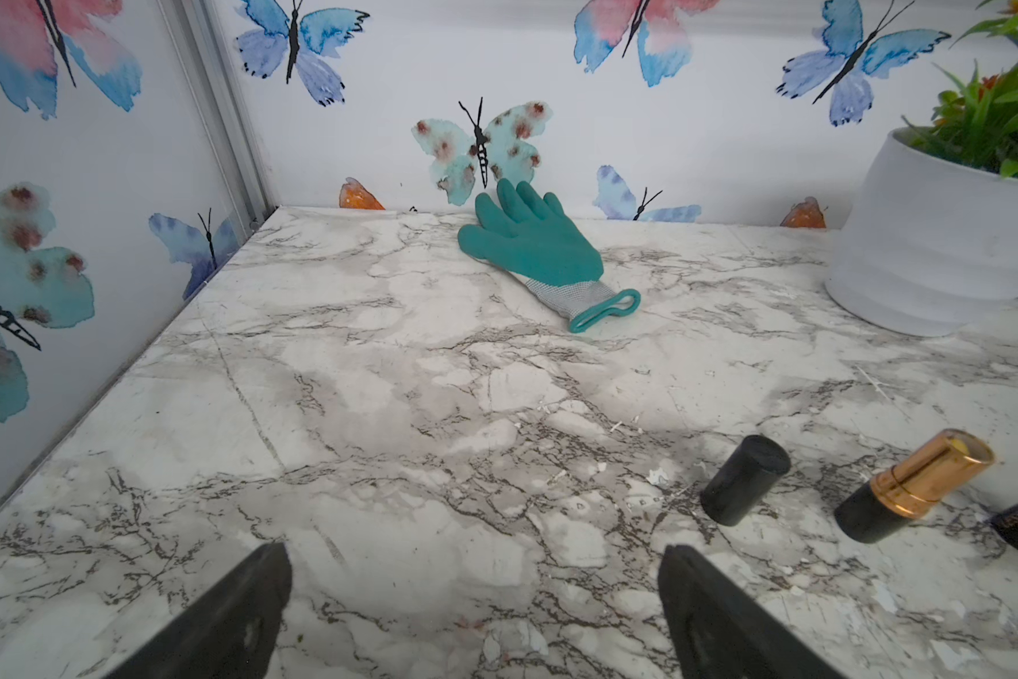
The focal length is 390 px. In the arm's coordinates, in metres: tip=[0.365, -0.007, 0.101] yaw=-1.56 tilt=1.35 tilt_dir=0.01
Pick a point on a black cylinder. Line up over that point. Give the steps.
Black cylinder: pixel (759, 461)
Going straight down, the gripper lands at: (466, 667)
Error right in the image ≈ 0.128 m
Error up in the image ≈ 0.058 m
Image right, in the arm's axes = (cos(yaw), sin(yaw)) = (cos(-1.56), sin(-1.56)) = (0.011, -1.000)
Image up, in the arm's axes = (-sin(yaw), cos(yaw)) = (1.000, 0.011)
Move = error right × image right + error up × image up = 0.128 × (0.011, -1.000) + 0.058 × (1.000, 0.011) = (0.059, -0.127) m
New position = tip + move = (0.365, -0.007) + (0.059, -0.127) = (0.424, -0.134) m
Length of the move = √(0.059² + (-0.127)²) = 0.140 m
Lined up before the move (within 0.02 m)? 0.140 ≥ 0.02, so no
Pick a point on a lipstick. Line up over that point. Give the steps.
Lipstick: pixel (897, 498)
Going straight down, the gripper lands at: (466, 667)
Error right in the image ≈ 0.192 m
Error up in the image ≈ 0.049 m
Image right, in the arm's axes = (cos(yaw), sin(yaw)) = (cos(-1.56), sin(-1.56)) = (0.011, -1.000)
Image up, in the arm's axes = (-sin(yaw), cos(yaw)) = (1.000, 0.011)
Move = error right × image right + error up × image up = 0.192 × (0.011, -1.000) + 0.049 × (1.000, 0.011) = (0.051, -0.191) m
New position = tip + move = (0.365, -0.007) + (0.051, -0.191) = (0.416, -0.198) m
Length of the move = √(0.051² + (-0.191)²) = 0.198 m
Lined up before the move (within 0.02 m)? 0.198 ≥ 0.02, so no
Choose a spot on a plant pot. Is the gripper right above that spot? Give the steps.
Plant pot: pixel (924, 268)
Going straight down, the gripper lands at: (466, 667)
Error right in the image ≈ 0.306 m
Error up in the image ≈ 0.189 m
Image right, in the arm's axes = (cos(yaw), sin(yaw)) = (cos(-1.56), sin(-1.56)) = (0.011, -1.000)
Image up, in the arm's axes = (-sin(yaw), cos(yaw)) = (1.000, 0.011)
Move = error right × image right + error up × image up = 0.306 × (0.011, -1.000) + 0.189 × (1.000, 0.011) = (0.192, -0.304) m
New position = tip + move = (0.365, -0.007) + (0.192, -0.304) = (0.557, -0.311) m
Length of the move = √(0.192² + (-0.304)²) = 0.360 m
Lined up (within 0.02 m)? 0.360 ≥ 0.02, so no
